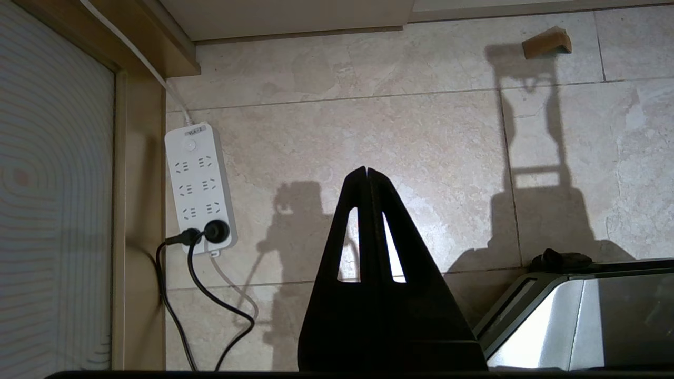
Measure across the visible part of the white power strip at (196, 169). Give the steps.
Actual span ≈ 22.5 cm
Edge pixels: (189, 126), (211, 251)
Apparent span = sqrt((211 - 189)^2 + (251 - 126)^2) = 127 px
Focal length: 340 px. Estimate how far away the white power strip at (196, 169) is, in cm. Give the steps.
Depth = focal length * actual span / apparent span = 340 * 22.5 / 127 = 60.2 cm
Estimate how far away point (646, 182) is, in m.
0.61
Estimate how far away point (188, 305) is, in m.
0.61
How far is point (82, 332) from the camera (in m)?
0.44
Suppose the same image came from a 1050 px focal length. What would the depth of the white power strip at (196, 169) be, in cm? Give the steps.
Depth = focal length * actual span / apparent span = 1050 * 22.5 / 127 = 186.0 cm
